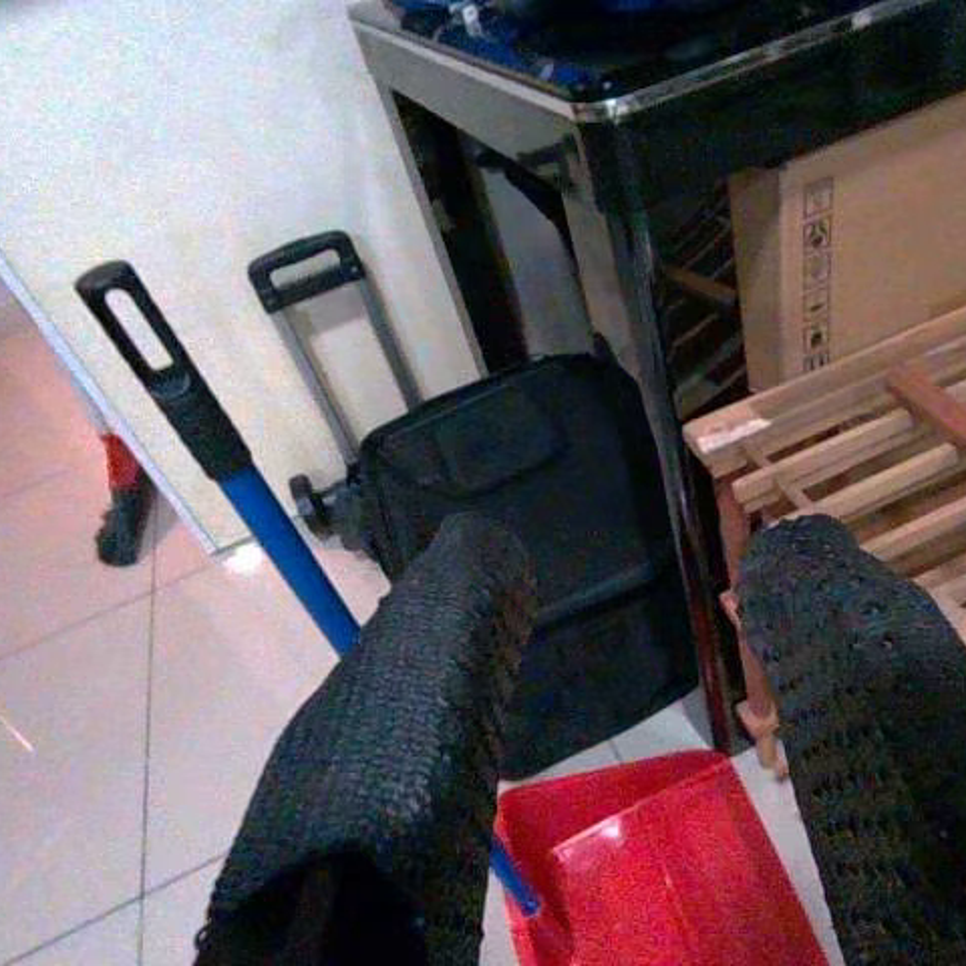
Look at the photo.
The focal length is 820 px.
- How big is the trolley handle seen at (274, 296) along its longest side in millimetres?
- About 141mm, I think.
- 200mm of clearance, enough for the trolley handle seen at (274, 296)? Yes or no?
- Yes
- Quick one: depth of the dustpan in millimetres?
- The camera is 818mm from the dustpan.
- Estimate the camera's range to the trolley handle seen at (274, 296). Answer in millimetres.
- That's 1096mm.
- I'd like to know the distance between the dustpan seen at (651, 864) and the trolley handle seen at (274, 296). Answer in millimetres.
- I'd say 842mm.
